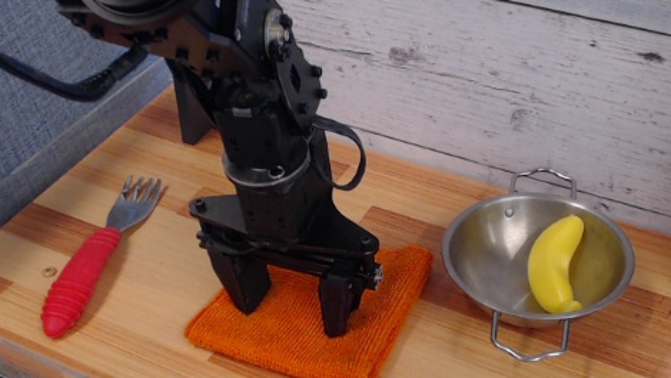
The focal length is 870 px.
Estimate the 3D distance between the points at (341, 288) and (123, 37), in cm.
16.3
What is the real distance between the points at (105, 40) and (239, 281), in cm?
17.1
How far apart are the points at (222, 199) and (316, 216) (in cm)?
5.3
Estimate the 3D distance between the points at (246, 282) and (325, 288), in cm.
5.9
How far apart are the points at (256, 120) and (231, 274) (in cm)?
10.8
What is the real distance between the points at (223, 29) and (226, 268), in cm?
16.3
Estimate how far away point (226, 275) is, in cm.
45.7
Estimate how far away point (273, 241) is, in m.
0.42
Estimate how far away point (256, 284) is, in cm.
47.8
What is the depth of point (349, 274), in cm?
42.5
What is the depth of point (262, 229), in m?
0.42
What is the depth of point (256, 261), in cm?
45.3
